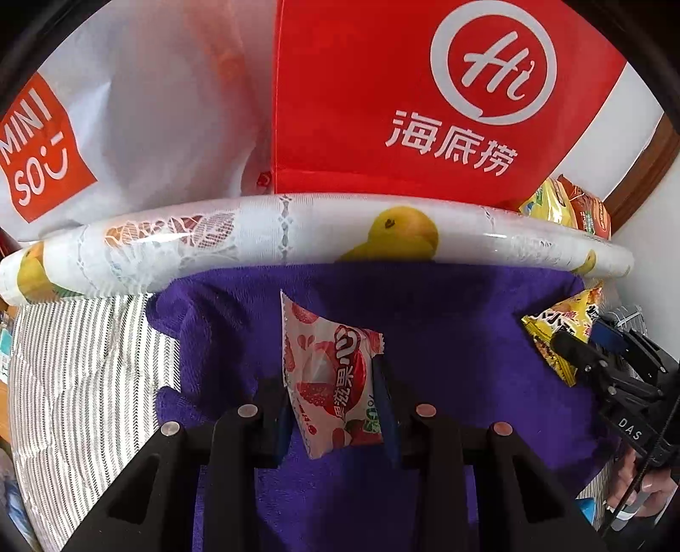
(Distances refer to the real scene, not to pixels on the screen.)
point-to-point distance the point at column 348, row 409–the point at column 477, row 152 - 171mm
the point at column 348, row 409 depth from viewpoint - 108mm
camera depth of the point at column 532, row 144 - 120mm
